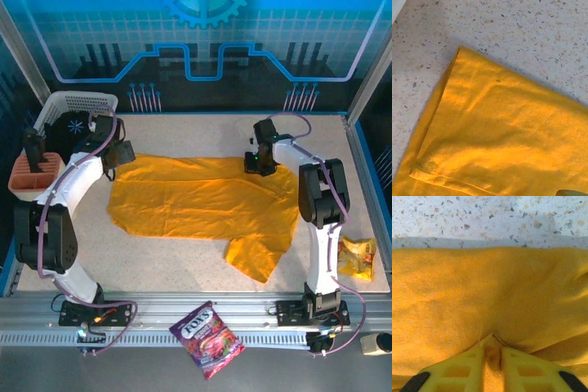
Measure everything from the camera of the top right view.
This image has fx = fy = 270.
**Question:** Work out how far the surface at column 481, row 128 is from the camera's viewpoint.
**Answer:** The depth is 23.8 centimeters.

**Question:** Work out how far the surface at column 537, row 150 is from the camera's viewpoint.
**Answer:** The depth is 24.5 centimeters.

**Question:** Work out how far the surface at column 472, row 60 is from the camera's viewpoint.
**Answer:** The depth is 24.1 centimeters.

